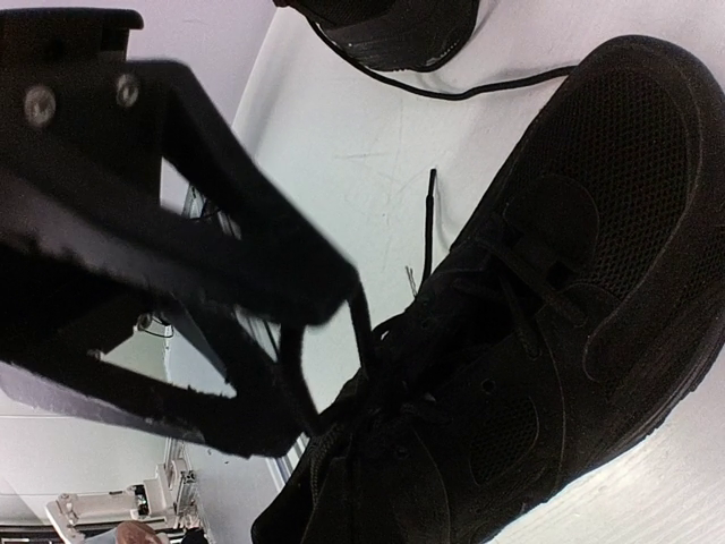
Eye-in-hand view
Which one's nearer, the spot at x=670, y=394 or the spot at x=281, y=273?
the spot at x=281, y=273
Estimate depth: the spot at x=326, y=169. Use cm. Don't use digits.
thirty-two centimetres
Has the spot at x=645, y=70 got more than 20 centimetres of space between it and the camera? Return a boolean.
false
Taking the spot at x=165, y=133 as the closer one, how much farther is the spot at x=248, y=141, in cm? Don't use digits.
forty-one centimetres
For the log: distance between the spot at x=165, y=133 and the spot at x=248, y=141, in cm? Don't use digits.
forty-five centimetres
